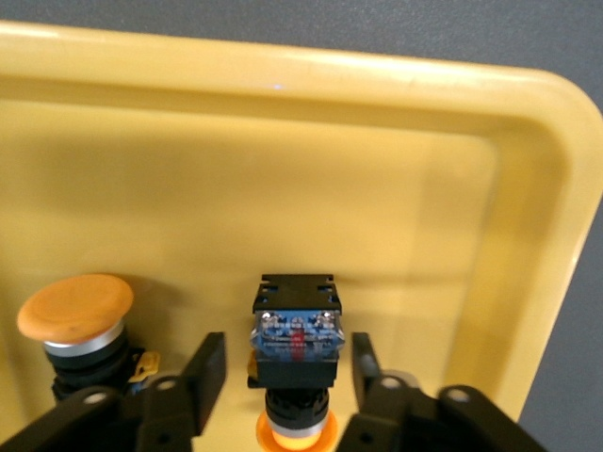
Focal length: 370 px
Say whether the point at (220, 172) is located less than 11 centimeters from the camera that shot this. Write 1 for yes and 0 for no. 0
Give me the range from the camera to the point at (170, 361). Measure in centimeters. 18.3
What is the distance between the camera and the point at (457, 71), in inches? 4.5
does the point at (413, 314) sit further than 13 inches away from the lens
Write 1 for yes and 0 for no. 0
